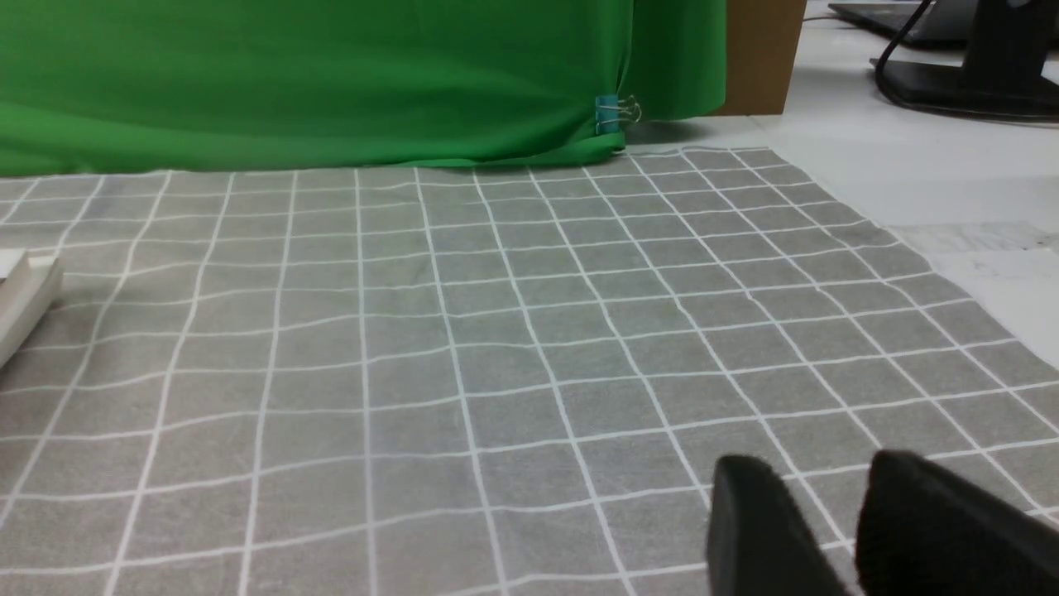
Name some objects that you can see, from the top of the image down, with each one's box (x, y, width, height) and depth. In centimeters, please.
- green cloth: [0, 0, 724, 175], 56.4 cm
- black monitor stand: [880, 0, 179, 119], 74.6 cm
- brown cardboard box: [713, 0, 93, 115], 69.8 cm
- blue binder clip: [596, 94, 25, 41], 62.0 cm

